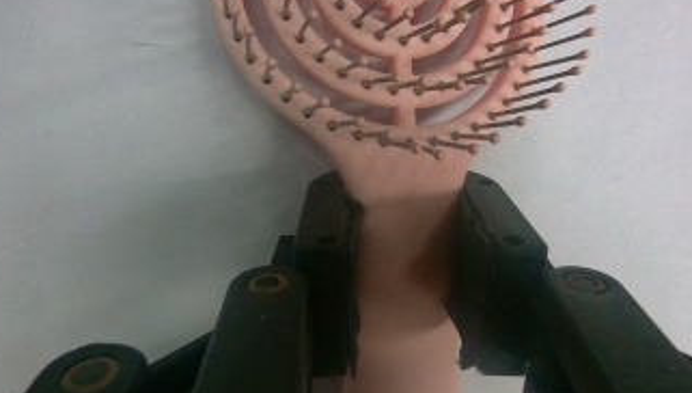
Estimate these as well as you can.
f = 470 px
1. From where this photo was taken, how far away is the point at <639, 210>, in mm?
120 mm
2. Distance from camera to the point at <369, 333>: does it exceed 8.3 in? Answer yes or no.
no
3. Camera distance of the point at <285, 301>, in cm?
7 cm
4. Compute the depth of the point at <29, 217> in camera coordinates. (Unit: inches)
4 in
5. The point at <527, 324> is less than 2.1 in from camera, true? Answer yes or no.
no
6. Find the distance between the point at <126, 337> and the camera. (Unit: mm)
102 mm
